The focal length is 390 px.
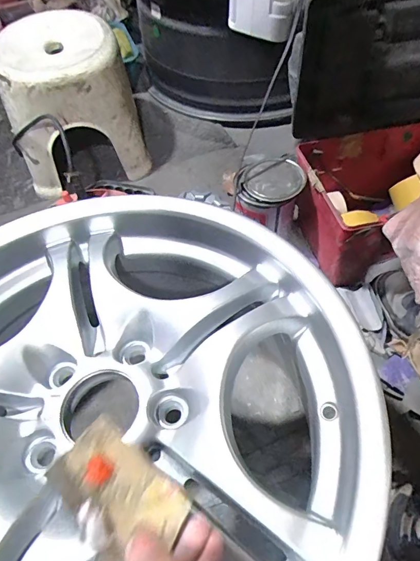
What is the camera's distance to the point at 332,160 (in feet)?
2.097

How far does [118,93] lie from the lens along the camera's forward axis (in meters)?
0.682

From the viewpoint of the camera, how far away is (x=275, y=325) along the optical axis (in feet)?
1.218

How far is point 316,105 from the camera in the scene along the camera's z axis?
0.579 metres

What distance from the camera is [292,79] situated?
31.00 inches

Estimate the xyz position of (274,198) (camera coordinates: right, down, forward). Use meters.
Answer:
(0.099, -0.124, 0.583)

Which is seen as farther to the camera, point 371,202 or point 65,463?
point 371,202

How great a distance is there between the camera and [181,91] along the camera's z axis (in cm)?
86.6

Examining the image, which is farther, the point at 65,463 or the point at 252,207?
the point at 252,207

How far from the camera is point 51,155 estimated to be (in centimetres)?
70.5

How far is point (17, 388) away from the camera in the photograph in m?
0.360

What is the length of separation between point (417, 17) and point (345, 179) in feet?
0.798

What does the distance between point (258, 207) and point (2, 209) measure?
509 mm

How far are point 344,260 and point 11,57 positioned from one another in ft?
2.119

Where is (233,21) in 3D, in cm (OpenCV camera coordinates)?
(3.3, -35.6, 53.0)

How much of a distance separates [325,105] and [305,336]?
1.278 feet

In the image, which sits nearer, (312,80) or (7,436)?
(7,436)

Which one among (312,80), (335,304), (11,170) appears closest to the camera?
(335,304)

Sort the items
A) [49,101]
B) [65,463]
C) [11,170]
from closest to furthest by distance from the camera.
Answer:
[65,463], [49,101], [11,170]

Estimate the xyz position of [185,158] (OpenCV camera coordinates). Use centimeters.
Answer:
(-4.9, -25.6, 81.2)

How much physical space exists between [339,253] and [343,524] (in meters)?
0.372

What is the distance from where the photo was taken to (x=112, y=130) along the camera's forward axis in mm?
711

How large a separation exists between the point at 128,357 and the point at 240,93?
669 mm
